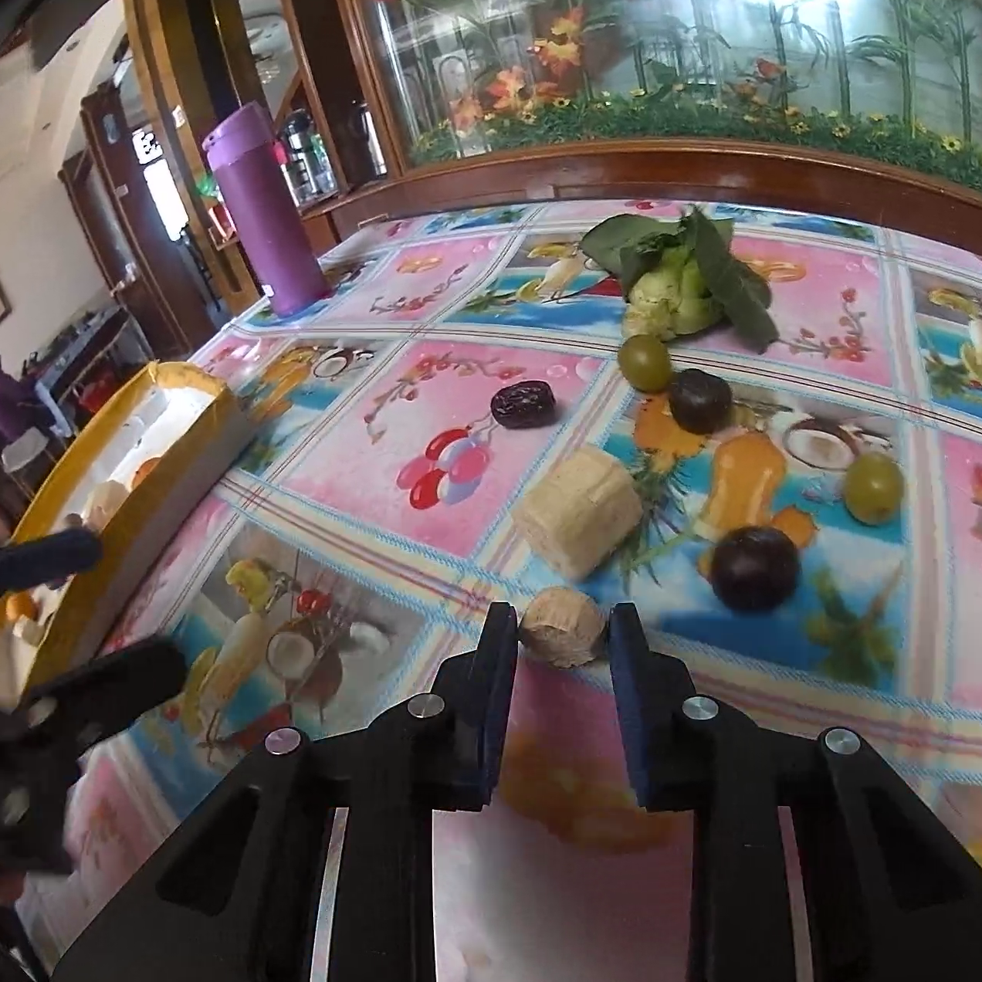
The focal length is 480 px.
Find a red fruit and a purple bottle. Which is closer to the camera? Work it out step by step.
Red fruit: at (451, 436), depth: about 20.7 cm
Purple bottle: at (258, 199), depth: about 30.3 cm
Comparison: 20.7 < 30.3
Closer to the camera: red fruit
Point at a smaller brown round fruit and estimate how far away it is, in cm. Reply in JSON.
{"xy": [755, 562], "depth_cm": 12.0}
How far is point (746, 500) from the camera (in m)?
0.158
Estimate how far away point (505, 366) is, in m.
0.238
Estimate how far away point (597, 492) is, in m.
0.134
